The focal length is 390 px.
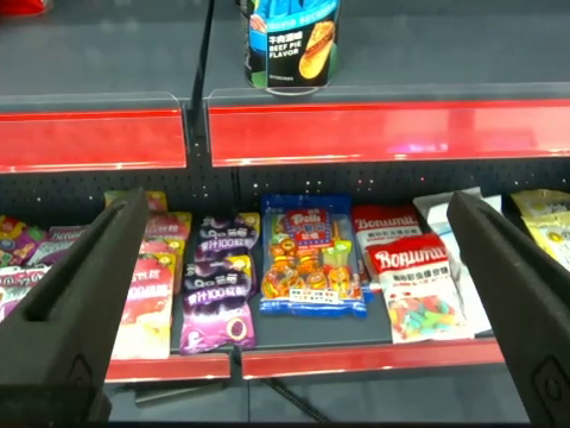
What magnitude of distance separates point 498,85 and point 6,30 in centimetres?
41.0

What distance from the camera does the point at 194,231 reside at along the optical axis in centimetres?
69.4

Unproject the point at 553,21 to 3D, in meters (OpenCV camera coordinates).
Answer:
(0.245, -0.175, 0.368)

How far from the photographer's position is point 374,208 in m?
0.746

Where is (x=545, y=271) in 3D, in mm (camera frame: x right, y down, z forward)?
(61, 14, 94)

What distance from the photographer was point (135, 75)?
28.1 centimetres

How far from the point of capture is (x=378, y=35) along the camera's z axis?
0.336 metres

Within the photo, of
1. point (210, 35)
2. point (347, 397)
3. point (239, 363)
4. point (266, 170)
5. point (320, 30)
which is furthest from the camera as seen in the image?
point (347, 397)

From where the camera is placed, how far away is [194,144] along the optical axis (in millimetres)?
272

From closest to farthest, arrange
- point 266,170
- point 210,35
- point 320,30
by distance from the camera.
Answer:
point 320,30 → point 210,35 → point 266,170

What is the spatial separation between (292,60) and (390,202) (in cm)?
55.9

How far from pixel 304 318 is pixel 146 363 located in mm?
238

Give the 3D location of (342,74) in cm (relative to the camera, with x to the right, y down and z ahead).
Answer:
(4.1, -10.0, 28.3)

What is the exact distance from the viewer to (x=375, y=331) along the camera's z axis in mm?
581

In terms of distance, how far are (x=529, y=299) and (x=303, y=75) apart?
20.1cm

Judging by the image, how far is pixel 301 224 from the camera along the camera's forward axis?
0.672 metres

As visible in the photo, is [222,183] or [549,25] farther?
[222,183]

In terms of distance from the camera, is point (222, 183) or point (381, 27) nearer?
point (381, 27)

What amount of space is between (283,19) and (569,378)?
0.727 feet

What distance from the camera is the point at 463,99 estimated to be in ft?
0.880

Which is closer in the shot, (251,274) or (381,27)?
(381,27)

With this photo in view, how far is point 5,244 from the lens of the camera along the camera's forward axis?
0.666 meters

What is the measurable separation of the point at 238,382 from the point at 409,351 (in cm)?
47.0
